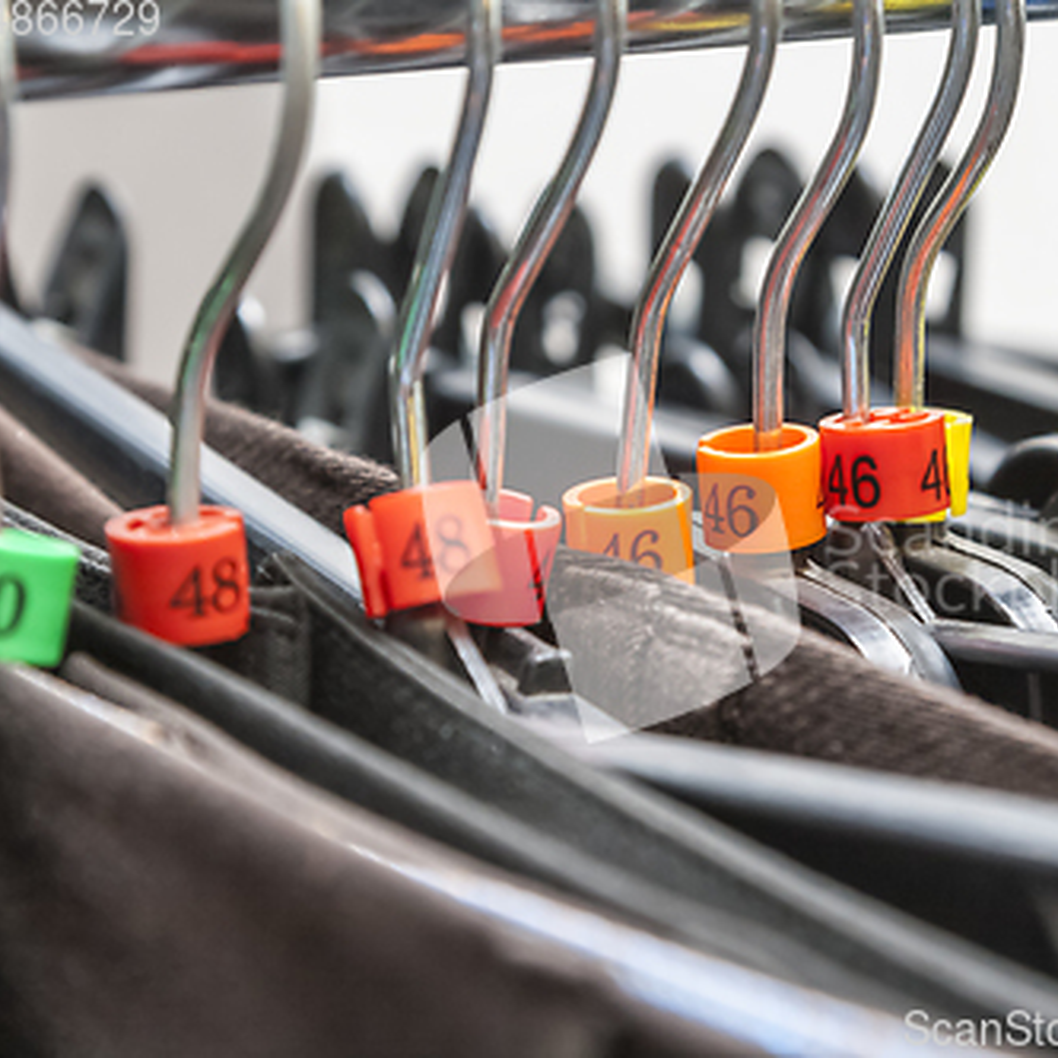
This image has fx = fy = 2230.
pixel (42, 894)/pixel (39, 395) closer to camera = pixel (42, 894)
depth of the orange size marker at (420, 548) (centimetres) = 42.9
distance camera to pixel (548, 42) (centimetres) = 48.6
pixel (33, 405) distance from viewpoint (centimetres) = 59.7
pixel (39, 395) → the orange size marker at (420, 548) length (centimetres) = 21.4
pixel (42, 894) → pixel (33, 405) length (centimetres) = 23.3
